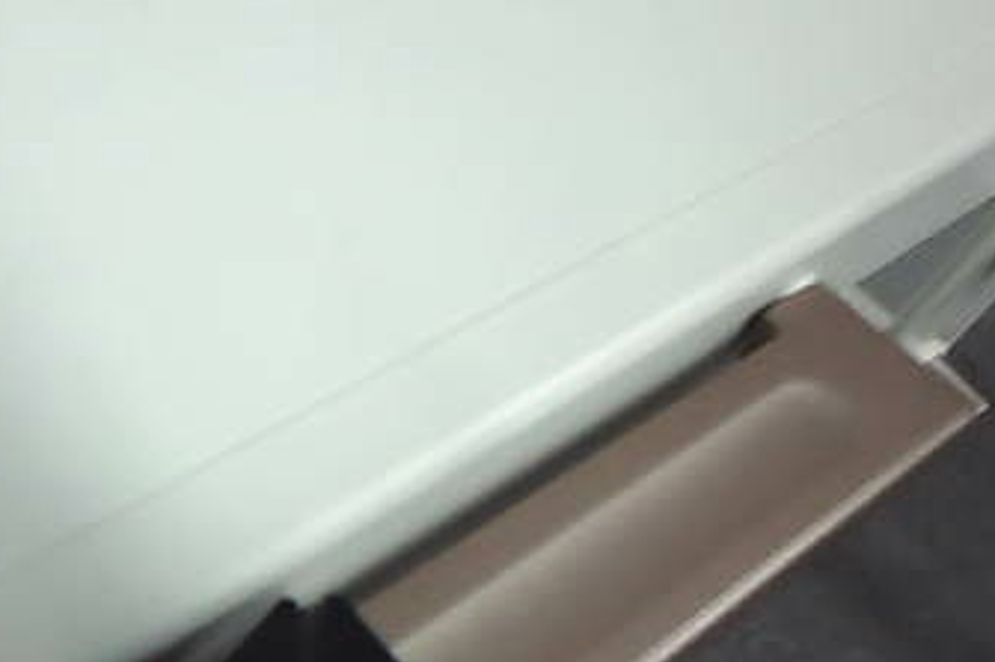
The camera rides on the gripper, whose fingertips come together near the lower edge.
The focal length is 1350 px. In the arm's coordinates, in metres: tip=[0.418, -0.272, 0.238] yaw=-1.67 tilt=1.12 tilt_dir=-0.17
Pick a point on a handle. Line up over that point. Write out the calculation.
Handle: at (693, 518)
Spot straight below the gripper: (324, 634)
Gap right in the picture ≈ 0.045 m
Gap up in the picture ≈ 0.025 m
Picture right, in the arm's axes = (cos(yaw), sin(yaw)) = (cos(-1.67), sin(-1.67)) = (-0.099, -0.995)
Picture up, in the arm's axes = (-sin(yaw), cos(yaw)) = (0.995, -0.099)
Move = gap right × picture right + gap up × picture up = 0.045 × (-0.099, -0.995) + 0.025 × (0.995, -0.099) = (0.020, -0.047) m
Target = tip + move = (0.418, -0.272) + (0.020, -0.047) = (0.438, -0.319) m
Length of the move = √(0.020² + (-0.047)²) = 0.051 m
Lined up to begin with (within 0.02 m)? 0.051 ≥ 0.02, so no
